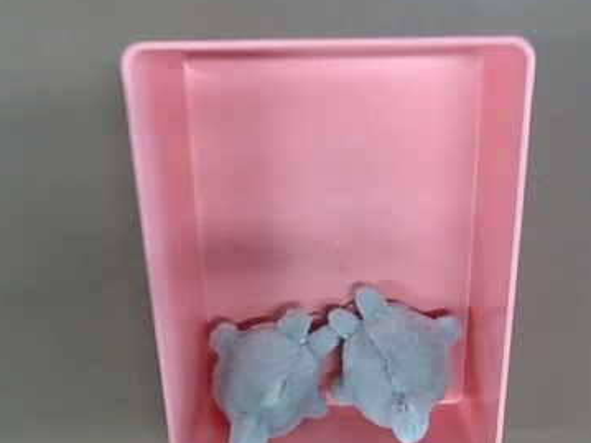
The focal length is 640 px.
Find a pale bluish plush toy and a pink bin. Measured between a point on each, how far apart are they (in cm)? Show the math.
Pale bluish plush toy: at (395, 351), depth ≈ 47.9 cm
Pink bin: at (308, 170), depth ≈ 49.1 cm
Gap across the image ≈ 15.3 cm
Depth gap = 49.1 − 47.9 = 1.2 cm
Straight-line distance = √(gap across the image² + depth gap²) = √(15.3² + 1.2²) = 15.3 cm
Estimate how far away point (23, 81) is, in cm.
46.8
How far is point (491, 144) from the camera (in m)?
0.449
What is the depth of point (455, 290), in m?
0.525
